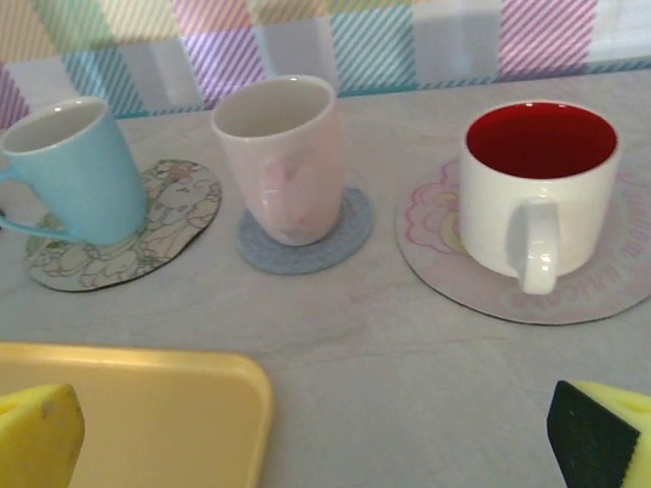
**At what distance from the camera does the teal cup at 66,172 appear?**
0.334 m

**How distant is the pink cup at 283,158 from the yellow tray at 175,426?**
0.164 m

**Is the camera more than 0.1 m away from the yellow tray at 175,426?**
yes

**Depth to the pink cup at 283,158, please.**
0.278 m

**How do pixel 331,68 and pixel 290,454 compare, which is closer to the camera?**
pixel 290,454

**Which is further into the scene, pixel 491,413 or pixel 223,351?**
pixel 223,351

